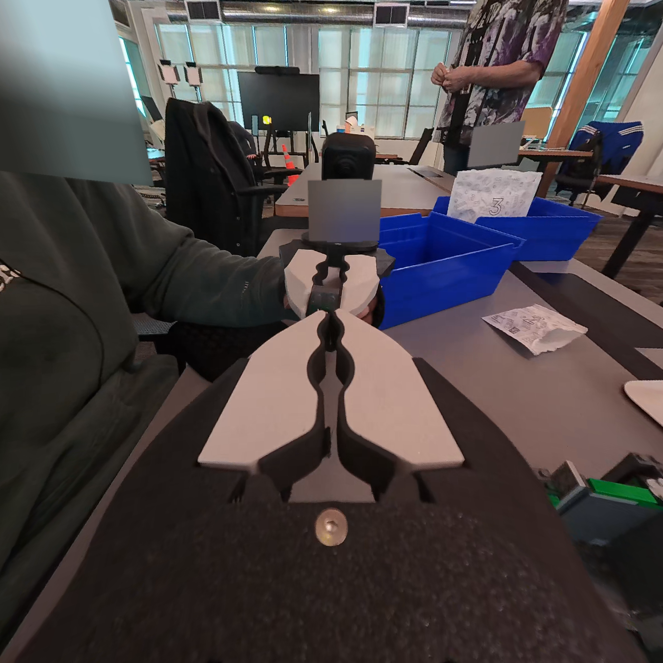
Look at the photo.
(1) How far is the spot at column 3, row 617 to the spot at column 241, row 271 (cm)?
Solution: 31.9 centimetres
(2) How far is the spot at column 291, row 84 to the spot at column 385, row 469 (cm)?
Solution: 603.7 centimetres
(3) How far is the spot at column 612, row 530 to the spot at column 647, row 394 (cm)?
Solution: 23.4 centimetres
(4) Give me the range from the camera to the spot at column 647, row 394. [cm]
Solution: 31.7 centimetres
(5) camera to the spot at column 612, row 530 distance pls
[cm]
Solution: 17.8 centimetres
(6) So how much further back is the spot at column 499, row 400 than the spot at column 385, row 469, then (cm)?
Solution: 24.3 centimetres
